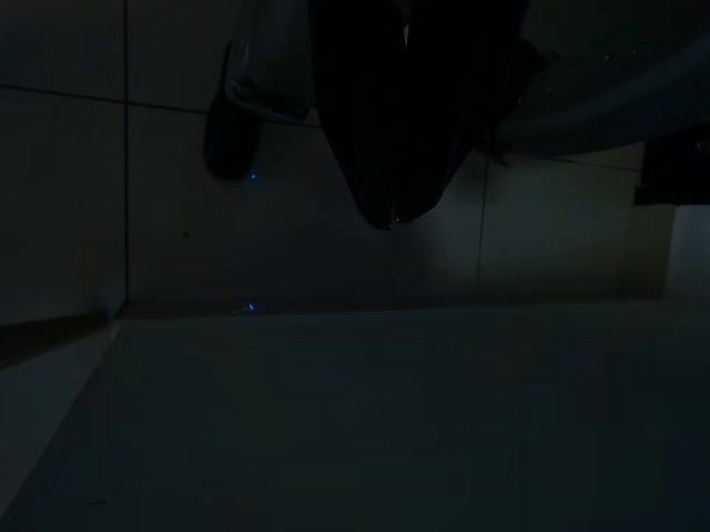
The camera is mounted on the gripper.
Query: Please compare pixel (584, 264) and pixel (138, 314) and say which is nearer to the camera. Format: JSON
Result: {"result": "pixel (138, 314)"}
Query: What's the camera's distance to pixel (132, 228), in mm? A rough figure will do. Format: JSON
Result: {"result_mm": 594}
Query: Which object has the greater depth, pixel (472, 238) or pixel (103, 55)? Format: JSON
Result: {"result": "pixel (472, 238)"}
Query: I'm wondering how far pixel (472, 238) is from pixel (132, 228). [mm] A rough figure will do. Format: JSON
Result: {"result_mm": 534}
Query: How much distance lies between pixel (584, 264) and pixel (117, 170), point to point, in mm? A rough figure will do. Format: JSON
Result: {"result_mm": 805}
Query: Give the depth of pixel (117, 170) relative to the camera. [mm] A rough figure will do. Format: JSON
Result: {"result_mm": 576}
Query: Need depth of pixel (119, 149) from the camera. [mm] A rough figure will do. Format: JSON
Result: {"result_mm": 573}
